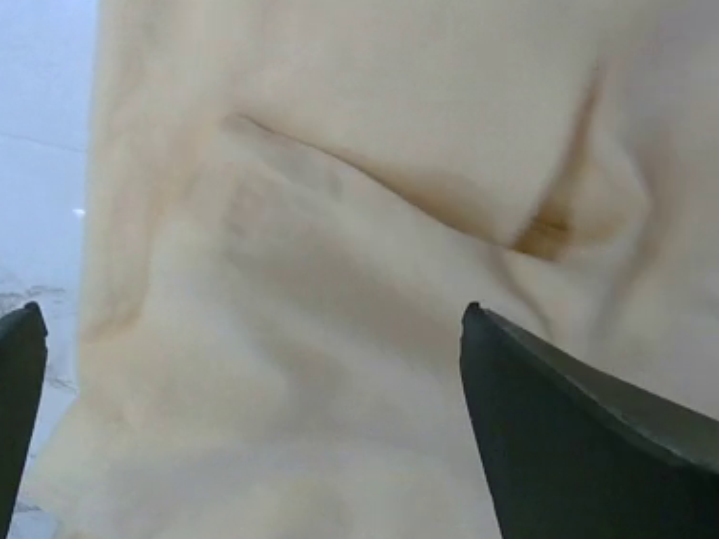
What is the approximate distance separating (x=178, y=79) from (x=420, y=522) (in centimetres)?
17.2

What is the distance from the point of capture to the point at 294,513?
0.27 metres

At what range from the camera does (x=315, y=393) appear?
9.83 inches

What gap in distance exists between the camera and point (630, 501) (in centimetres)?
8.9

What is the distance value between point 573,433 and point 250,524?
0.20m

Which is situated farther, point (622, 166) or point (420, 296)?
point (420, 296)

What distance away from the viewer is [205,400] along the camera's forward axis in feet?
0.84

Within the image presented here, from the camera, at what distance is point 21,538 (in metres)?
0.33

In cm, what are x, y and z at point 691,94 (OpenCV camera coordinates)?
(7.9, -4.3, 18.9)

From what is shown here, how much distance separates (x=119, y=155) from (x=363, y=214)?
7.7 cm

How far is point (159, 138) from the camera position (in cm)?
21.6

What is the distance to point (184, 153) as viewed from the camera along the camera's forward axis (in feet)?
0.71

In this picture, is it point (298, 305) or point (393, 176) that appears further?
point (298, 305)

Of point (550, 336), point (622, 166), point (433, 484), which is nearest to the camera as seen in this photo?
point (622, 166)

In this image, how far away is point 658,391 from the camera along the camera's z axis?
0.776 feet

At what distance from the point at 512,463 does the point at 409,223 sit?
0.324 feet

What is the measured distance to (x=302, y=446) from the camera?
0.26 meters

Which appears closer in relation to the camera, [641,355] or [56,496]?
[641,355]

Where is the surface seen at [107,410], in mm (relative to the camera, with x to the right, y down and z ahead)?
(-93, 52, 269)

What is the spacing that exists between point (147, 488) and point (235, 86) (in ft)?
0.50

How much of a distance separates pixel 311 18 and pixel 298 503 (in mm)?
170

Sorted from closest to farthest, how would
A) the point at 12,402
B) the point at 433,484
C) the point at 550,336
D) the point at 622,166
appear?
the point at 12,402
the point at 622,166
the point at 550,336
the point at 433,484

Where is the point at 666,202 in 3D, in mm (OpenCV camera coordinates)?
(80, -18, 206)
